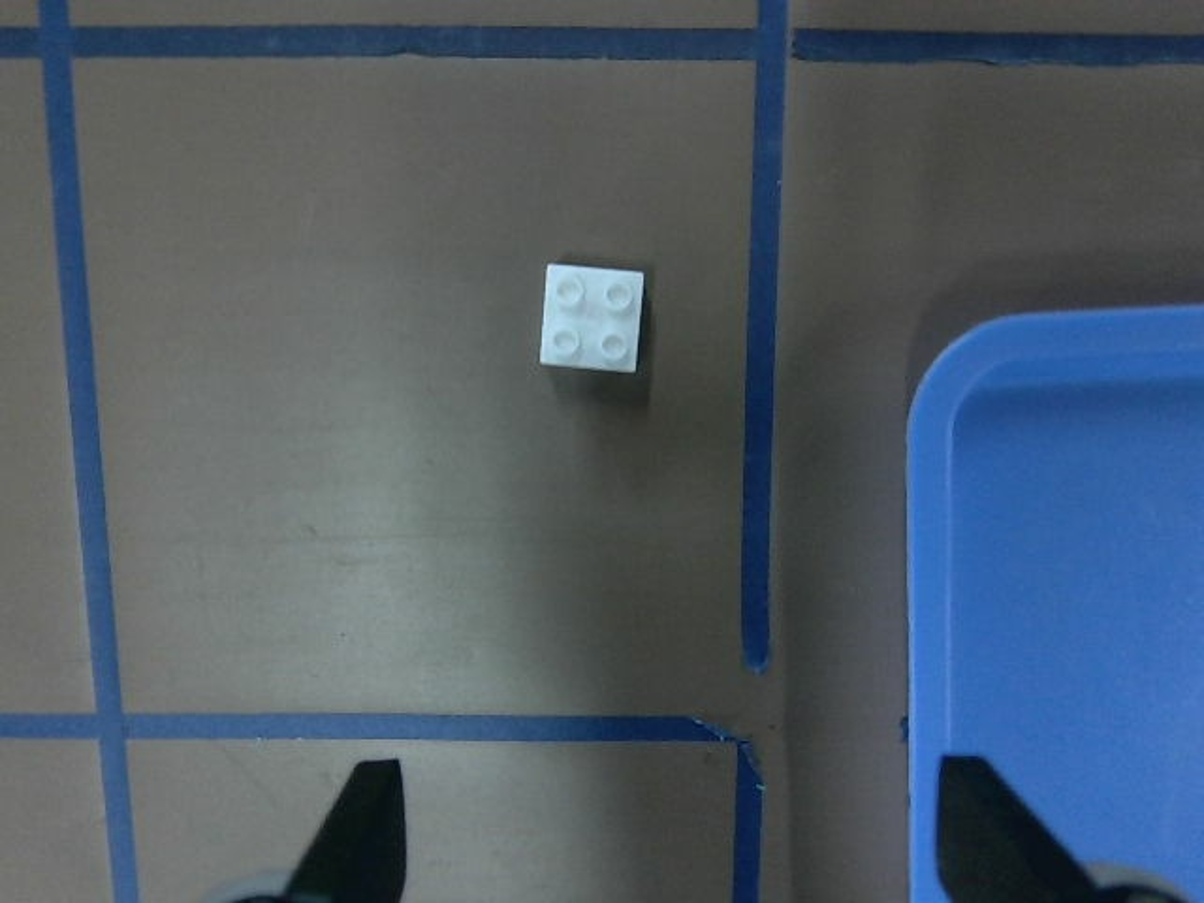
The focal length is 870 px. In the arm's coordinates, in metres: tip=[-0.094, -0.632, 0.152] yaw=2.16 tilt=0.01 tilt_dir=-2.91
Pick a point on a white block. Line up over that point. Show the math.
White block: pixel (591, 305)
Spot straight below the gripper: (642, 566)
Offset right in the image ≈ -0.016 m
Offset up in the image ≈ 0.093 m
Image right, in the arm's axes = (cos(yaw), sin(yaw)) = (cos(2.16), sin(2.16)) = (-0.556, 0.831)
Image up, in the arm's axes = (-sin(yaw), cos(yaw)) = (-0.831, -0.556)
Move = offset right * image right + offset up * image up = -0.016 * (-0.556, 0.831) + 0.093 * (-0.831, -0.556) = (-0.068, -0.065) m
New position = tip + move = (-0.094, -0.632) + (-0.068, -0.065) = (-0.162, -0.697) m
Distance to move = sqrt((-0.068)^2 + (-0.065)^2) = 0.094 m
Lined up before moving (within 0.02 m)? 0.094 >= 0.02, so no
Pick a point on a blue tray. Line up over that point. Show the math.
Blue tray: pixel (1056, 446)
Spot straight below the gripper: (642, 566)
Offset right in the image ≈ 0.147 m
Offset up in the image ≈ 0.042 m
Image right, in the arm's axes = (cos(yaw), sin(yaw)) = (cos(2.16), sin(2.16)) = (-0.556, 0.831)
Image up, in the arm's axes = (-sin(yaw), cos(yaw)) = (-0.831, -0.556)
Move = offset right * image right + offset up * image up = 0.147 * (-0.556, 0.831) + 0.042 * (-0.831, -0.556) = (-0.117, 0.099) m
New position = tip + move = (-0.094, -0.632) + (-0.117, 0.099) = (-0.211, -0.533) m
Distance to move = sqrt((-0.117)^2 + 0.099^2) = 0.153 m
Lined up before moving (within 0.02 m)? 0.153 >= 0.02, so no
